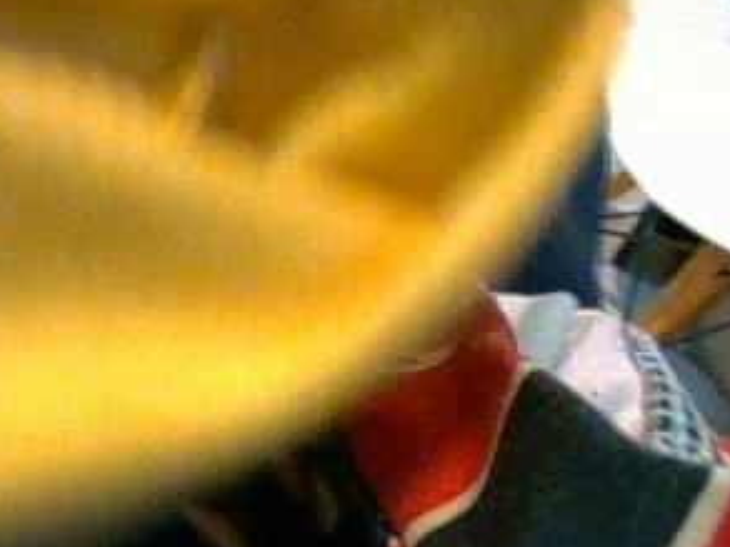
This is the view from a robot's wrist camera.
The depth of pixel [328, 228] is 7.0 centimetres.
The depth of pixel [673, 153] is 95.5 centimetres.
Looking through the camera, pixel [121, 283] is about 6.4 centimetres away.
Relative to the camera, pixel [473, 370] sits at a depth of 7.5 centimetres.
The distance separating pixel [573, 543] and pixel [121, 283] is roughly 3.3 centimetres.
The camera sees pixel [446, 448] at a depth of 7.3 centimetres.
